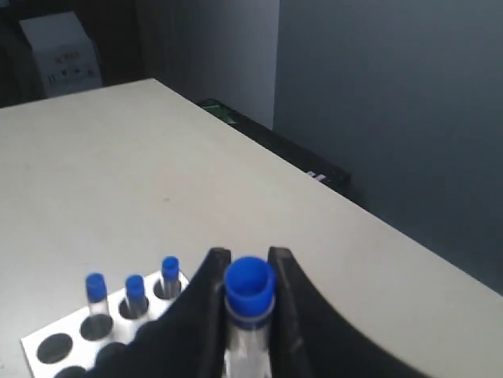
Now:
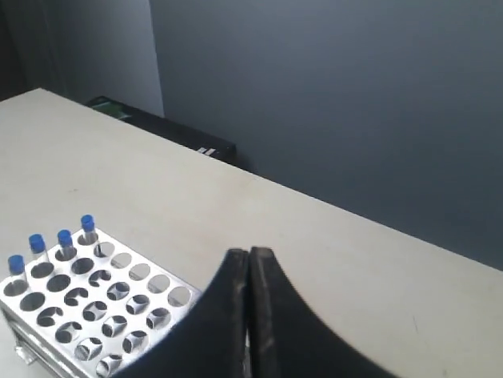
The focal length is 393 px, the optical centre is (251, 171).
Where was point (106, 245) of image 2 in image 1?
hidden
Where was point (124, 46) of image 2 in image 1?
[246, 48]
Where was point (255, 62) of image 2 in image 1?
[402, 80]
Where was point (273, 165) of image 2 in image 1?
[396, 209]
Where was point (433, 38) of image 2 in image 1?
out of view
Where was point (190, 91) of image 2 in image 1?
[309, 105]
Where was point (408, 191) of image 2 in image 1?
out of view
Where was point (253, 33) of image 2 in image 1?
[407, 43]
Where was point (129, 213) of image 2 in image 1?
[223, 245]
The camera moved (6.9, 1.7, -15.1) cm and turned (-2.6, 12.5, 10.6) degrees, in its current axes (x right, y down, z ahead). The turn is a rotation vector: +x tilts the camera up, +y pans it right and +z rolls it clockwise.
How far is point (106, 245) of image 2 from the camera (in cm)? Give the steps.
Same point in image 1: hidden, so can't triangulate
Estimated depth ≈ 43.1 cm
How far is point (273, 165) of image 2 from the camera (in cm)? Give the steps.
Same point in image 1: (396, 209)
Lens distortion: small
With the camera's turn undone = (396, 209) rotated by (2.6, -12.5, -10.6) degrees = (307, 171)
Parallax in x = 307 − 273 = 34 px
Pixels from centre = 307 − 251 = 56 px
Depth = (focal length × move right − pixels from centre × move ahead) ÷ parallax = (393 × 6.9 − 56 × (-15.1)) ÷ 34 = (2711.7 − (-845.6)) ÷ 34 = 3557.3 ÷ 34 = 104.6 cm
